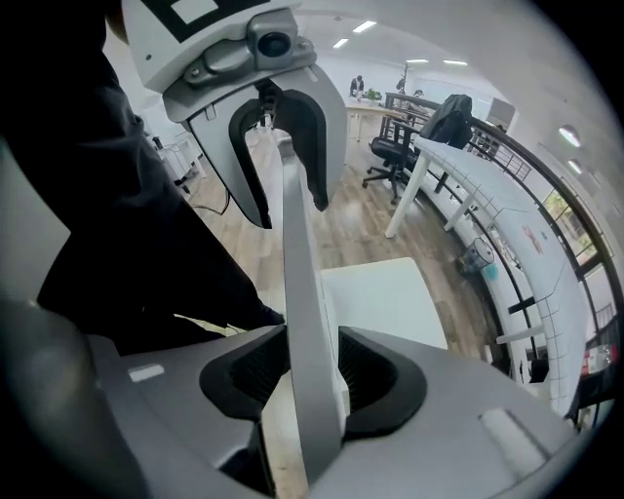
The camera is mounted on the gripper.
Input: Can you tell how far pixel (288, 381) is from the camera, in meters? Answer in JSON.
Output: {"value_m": 0.635}
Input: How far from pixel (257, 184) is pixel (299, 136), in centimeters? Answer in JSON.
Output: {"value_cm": 6.0}
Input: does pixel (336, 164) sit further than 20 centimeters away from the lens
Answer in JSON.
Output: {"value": false}
